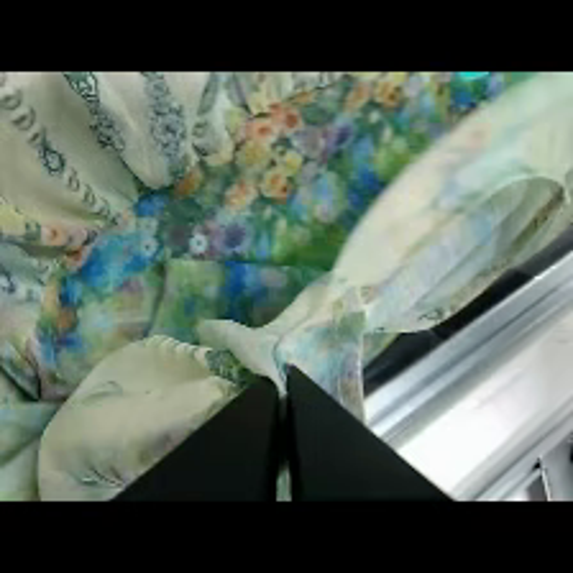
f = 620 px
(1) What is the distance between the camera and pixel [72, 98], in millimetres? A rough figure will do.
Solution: 255
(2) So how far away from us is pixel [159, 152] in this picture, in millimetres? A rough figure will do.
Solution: 284
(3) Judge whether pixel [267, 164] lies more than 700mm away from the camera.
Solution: No
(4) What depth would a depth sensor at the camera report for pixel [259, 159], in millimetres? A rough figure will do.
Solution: 324
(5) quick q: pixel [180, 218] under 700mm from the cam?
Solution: Yes
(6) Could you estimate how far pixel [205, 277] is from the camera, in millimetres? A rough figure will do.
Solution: 307
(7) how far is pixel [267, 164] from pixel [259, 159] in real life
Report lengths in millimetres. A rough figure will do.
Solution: 5
